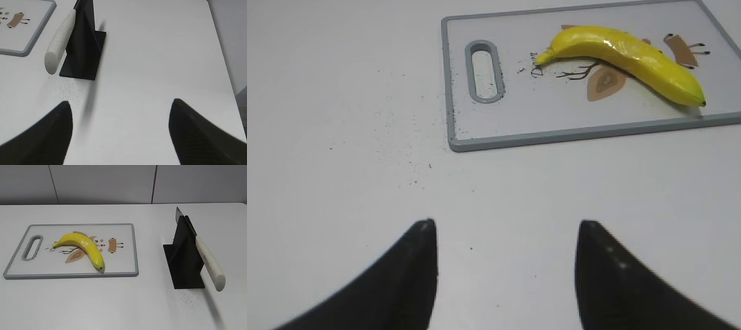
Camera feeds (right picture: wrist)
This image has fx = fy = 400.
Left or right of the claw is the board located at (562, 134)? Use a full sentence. With the gripper as reference, the board located at (562, 134) sits to the right.
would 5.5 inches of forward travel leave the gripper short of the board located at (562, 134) Yep.
